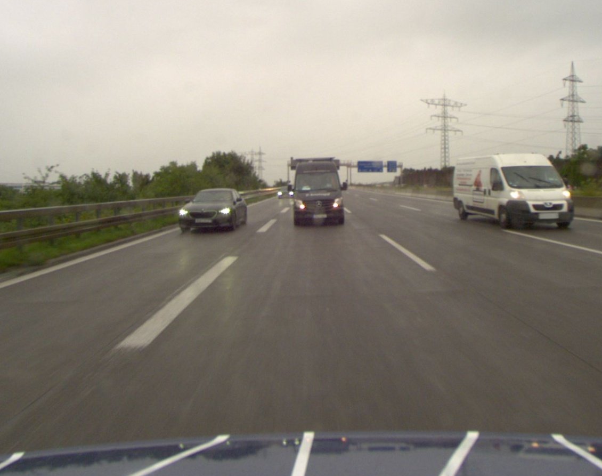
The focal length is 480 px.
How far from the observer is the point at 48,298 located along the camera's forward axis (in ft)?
25.6

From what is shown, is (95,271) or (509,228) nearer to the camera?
(95,271)

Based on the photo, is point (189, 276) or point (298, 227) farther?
point (298, 227)

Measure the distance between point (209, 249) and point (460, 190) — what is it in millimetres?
10858

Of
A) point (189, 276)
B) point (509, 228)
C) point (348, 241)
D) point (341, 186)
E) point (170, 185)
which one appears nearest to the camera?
point (189, 276)

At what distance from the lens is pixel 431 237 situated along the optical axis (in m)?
14.3

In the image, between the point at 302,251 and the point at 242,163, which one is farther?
the point at 242,163

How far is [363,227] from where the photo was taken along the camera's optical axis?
57.6ft

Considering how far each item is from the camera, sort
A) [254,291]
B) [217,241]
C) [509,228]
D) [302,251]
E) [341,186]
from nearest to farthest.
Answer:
1. [254,291]
2. [302,251]
3. [217,241]
4. [509,228]
5. [341,186]

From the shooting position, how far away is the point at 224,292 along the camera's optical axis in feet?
25.8

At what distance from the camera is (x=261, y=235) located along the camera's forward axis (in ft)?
53.1

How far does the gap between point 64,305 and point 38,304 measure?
19.8 inches

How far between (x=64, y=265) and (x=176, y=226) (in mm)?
9124

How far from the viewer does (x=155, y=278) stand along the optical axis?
9.19m

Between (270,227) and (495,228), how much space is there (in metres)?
8.18

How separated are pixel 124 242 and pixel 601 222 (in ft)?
53.2

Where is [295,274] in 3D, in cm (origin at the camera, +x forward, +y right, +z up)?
(916, -11, -65)

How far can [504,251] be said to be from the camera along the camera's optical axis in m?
11.1

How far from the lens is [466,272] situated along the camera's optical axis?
29.2 ft

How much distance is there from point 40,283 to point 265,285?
14.0 feet

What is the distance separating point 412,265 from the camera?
9.64 meters

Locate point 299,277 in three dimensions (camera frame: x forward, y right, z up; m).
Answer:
(9.06, -0.04, -0.71)

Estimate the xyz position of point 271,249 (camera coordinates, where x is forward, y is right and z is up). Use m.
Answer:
(12.86, -0.77, -0.27)
